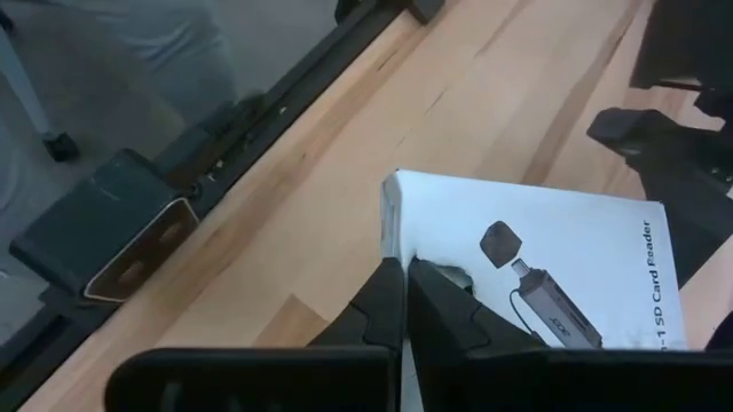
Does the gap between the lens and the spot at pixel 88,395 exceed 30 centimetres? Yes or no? no
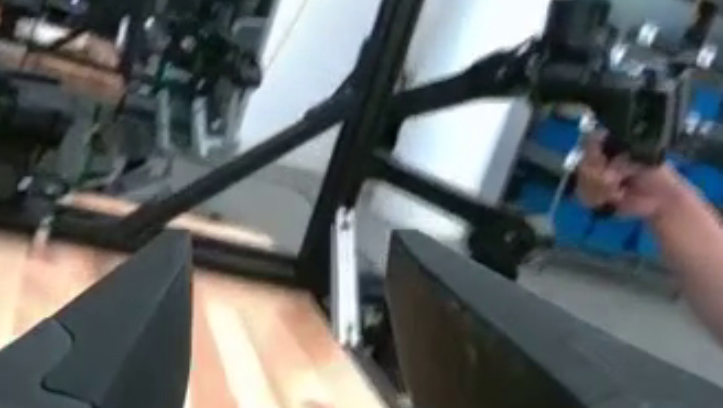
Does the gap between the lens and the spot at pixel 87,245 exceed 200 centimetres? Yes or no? no
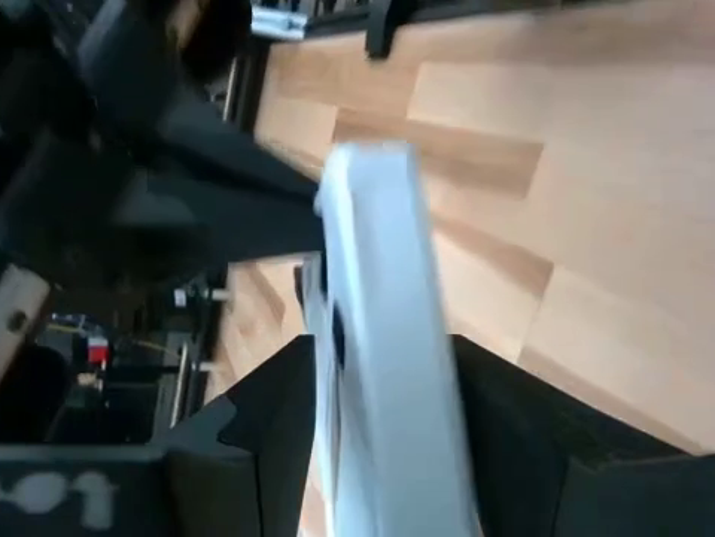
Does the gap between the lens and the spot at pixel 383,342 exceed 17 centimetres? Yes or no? no
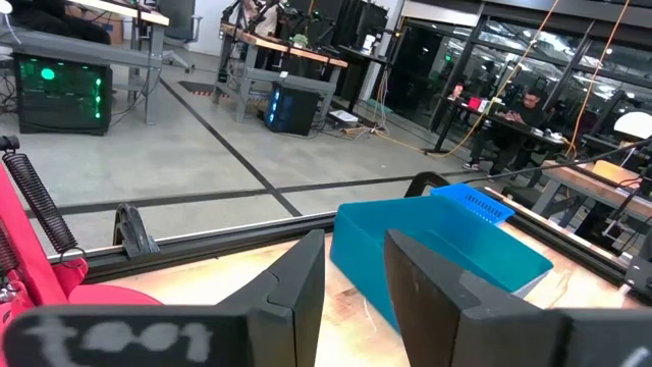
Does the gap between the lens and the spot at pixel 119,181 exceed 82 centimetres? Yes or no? yes
